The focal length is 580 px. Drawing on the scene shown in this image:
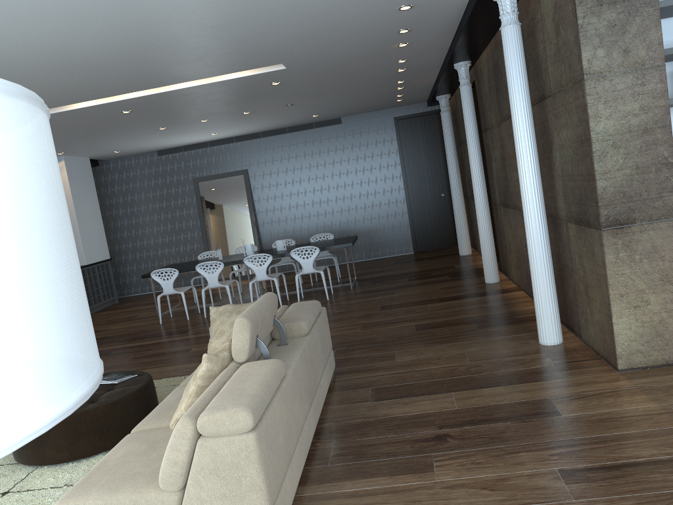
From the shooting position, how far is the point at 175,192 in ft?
40.9

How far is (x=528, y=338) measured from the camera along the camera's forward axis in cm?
511

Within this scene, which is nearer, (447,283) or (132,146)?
(447,283)

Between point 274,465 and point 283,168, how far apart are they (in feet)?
32.6

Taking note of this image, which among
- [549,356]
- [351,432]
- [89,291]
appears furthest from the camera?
[89,291]

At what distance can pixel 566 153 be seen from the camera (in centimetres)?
442

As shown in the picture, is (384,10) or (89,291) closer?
(384,10)

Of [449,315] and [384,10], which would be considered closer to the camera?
[384,10]

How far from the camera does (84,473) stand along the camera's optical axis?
377cm

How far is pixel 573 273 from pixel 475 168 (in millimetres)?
3132

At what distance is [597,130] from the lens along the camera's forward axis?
3.83 meters

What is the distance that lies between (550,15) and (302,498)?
3726 millimetres

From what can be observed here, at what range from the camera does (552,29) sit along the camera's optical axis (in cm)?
431

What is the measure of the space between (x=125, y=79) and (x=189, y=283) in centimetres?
728

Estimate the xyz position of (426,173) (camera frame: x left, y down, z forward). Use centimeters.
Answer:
(-185, -162, 1200)

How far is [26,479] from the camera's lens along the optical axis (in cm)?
383

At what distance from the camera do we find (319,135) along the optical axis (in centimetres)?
1204

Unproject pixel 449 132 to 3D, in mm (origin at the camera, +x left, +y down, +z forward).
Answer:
(-2028, -2146, 10426)

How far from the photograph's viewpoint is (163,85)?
645cm

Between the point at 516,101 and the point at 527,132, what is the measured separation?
10.2 inches

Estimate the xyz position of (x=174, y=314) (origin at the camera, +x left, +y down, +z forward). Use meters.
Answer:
(2.62, 1.01, 9.44)

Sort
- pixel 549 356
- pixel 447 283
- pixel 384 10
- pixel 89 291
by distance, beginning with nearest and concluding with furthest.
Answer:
1. pixel 549 356
2. pixel 384 10
3. pixel 447 283
4. pixel 89 291

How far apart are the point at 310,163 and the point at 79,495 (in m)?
9.94
